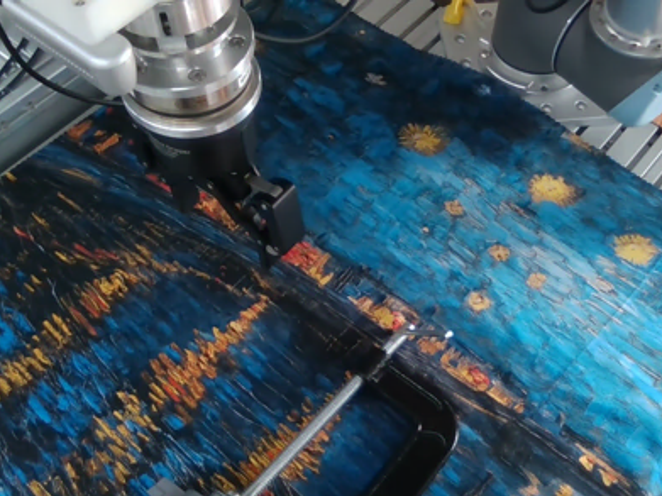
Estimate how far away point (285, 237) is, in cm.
58.2
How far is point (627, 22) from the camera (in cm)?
81.0
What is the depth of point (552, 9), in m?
0.905
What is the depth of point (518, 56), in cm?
98.0
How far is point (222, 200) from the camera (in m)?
0.570
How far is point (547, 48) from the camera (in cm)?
92.7
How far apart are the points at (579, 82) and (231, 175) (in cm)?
53.2
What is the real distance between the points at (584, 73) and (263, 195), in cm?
51.8
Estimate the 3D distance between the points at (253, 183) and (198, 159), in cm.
4.5
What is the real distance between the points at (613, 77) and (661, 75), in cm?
5.0
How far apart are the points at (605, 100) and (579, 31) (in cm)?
8.3
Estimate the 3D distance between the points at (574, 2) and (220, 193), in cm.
54.2
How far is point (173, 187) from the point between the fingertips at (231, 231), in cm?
5.8
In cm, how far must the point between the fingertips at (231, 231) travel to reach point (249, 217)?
7.6
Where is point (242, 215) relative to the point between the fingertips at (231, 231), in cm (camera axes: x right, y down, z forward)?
2.3, -0.4, -7.4
